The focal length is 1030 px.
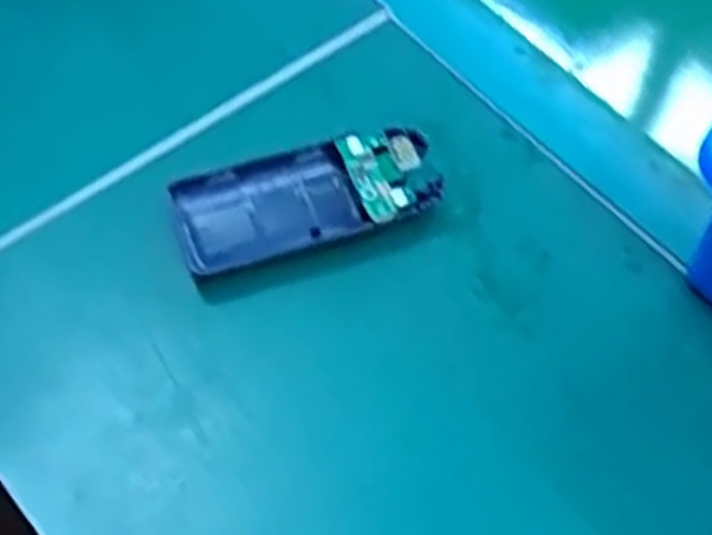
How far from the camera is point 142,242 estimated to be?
39.5 centimetres

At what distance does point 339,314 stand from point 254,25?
211mm

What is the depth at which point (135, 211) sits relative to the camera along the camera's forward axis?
0.40 metres

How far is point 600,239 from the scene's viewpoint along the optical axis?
1.338 ft

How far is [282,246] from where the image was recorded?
1.292 ft

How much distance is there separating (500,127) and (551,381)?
0.379ft

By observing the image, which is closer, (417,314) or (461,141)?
(417,314)

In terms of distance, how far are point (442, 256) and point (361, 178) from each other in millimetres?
43

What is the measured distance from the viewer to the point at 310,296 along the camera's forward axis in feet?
1.29

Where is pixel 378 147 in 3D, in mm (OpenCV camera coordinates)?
(9, -47, 412)

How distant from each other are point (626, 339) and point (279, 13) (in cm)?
26.1

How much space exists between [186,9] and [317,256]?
0.640 ft

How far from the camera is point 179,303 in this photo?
15.23 inches

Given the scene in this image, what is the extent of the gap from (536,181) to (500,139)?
2.4 cm

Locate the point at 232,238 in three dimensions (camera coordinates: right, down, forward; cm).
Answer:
(-4.8, -1.1, 39.7)

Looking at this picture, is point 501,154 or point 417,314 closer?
point 417,314

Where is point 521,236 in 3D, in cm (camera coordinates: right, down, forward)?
(6.6, -1.2, 41.1)

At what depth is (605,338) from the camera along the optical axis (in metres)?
0.39

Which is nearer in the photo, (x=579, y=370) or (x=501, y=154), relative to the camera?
(x=579, y=370)

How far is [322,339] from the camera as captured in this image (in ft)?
1.27

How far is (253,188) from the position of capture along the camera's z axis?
0.41 meters
